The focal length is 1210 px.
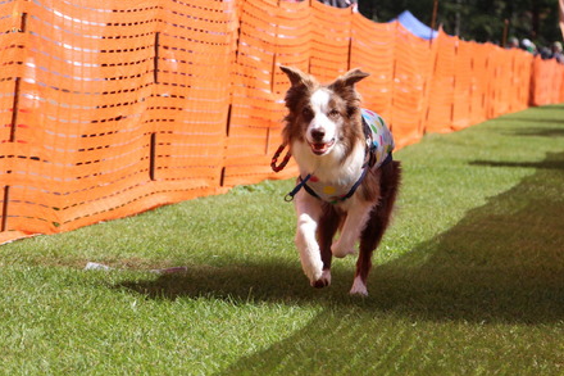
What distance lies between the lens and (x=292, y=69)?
6.10m

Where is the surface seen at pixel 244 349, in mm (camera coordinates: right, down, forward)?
(-147, 627, 4703)

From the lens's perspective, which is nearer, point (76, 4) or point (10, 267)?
point (10, 267)

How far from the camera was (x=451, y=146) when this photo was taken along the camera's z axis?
1854 cm

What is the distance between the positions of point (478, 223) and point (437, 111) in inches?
542

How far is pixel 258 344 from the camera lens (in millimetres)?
4790

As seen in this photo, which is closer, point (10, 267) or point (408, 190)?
point (10, 267)

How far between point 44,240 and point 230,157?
12.5ft

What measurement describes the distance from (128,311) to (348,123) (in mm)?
1505

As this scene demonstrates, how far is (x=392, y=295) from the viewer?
606cm

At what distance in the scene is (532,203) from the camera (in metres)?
10.7

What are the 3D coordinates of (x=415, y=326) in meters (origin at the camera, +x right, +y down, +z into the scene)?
(0.58, 0.60, 5.27)

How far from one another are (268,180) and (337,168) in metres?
5.80

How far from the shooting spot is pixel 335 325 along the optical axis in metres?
5.24

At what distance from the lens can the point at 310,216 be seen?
20.3 feet

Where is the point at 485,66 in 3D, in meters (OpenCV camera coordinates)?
(4.98, -2.98, 29.81)

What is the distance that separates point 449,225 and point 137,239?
2495 millimetres

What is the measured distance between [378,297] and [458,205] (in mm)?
4393

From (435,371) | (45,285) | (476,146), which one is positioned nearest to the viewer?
(435,371)

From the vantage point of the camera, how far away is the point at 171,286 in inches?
238

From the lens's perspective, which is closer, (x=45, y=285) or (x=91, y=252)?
(x=45, y=285)

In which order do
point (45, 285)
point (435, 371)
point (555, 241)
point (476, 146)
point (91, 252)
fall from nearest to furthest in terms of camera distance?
point (435, 371), point (45, 285), point (91, 252), point (555, 241), point (476, 146)

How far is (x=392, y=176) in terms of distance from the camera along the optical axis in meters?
6.64
